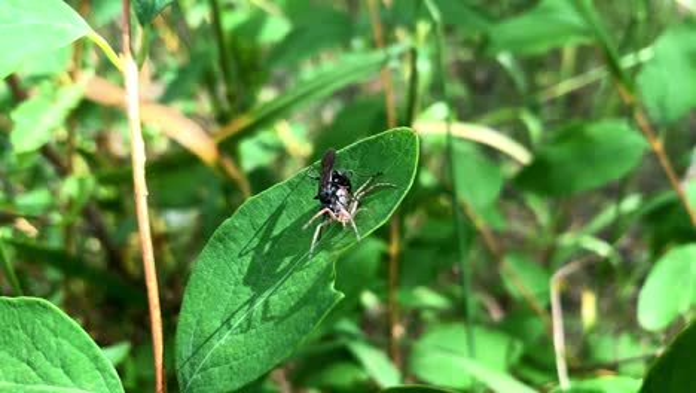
Which one is farther, camera-wise: the green leaf near (308, 93) or the spider?

green leaf

What does the large green leaf near (583, 158) measure lengthwise? (in centimetres) Digits only.

3.2

depth of the thin twig near (393, 291)
(in centimetres) Digits only.

30.3

Actual length of the spider, please. (in centimetres) Digits only.

1.4

Give the depth of the sunlit leaf near (42, 116) relative to the camera. (in centimetres) Digits only.

28.1

